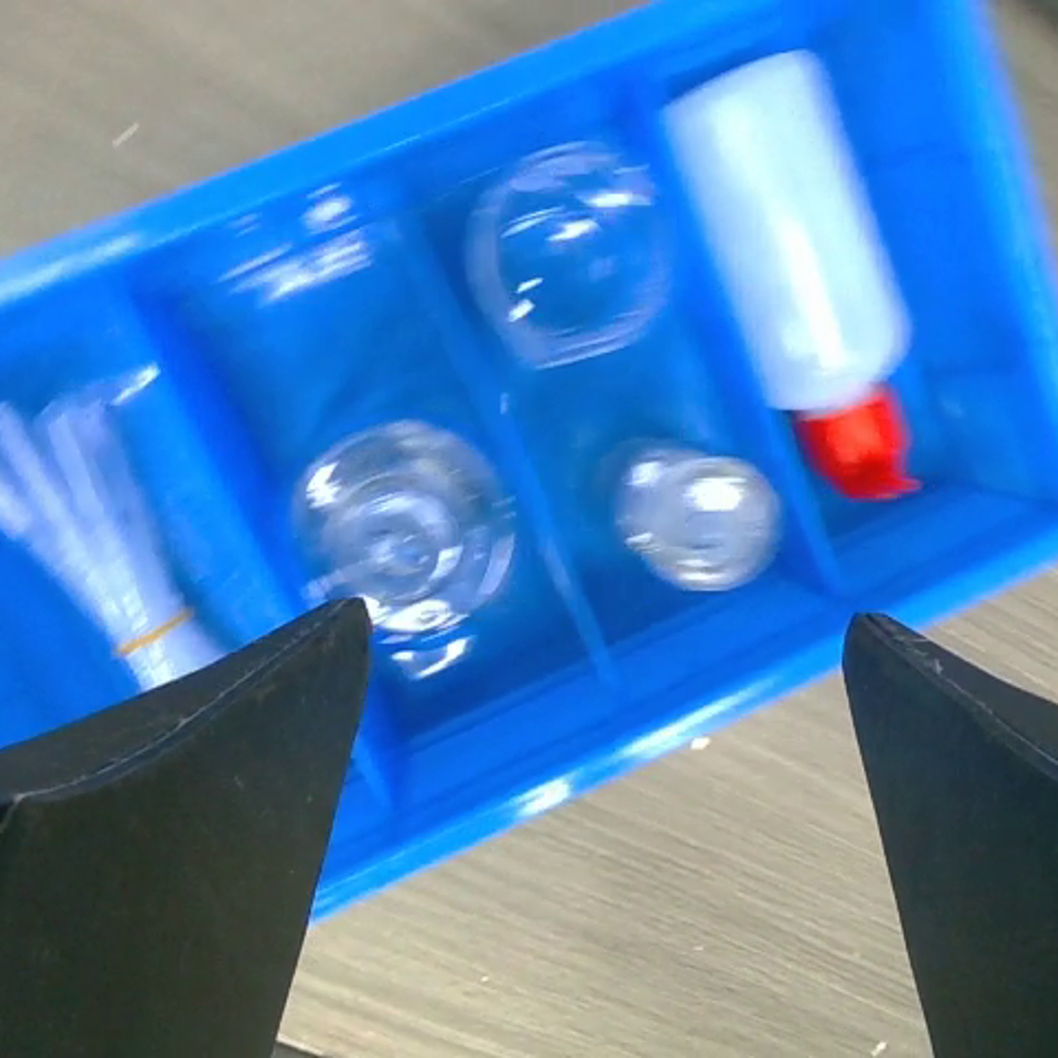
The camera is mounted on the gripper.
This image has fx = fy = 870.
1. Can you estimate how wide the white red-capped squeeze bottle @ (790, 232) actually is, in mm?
54 mm
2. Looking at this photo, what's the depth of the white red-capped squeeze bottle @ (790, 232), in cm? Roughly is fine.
27 cm
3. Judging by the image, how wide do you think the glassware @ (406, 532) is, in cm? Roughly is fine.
6 cm
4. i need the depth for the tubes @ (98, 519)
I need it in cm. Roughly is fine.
27 cm
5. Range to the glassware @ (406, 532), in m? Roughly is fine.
0.25 m
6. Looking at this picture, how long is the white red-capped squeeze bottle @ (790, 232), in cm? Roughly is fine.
15 cm
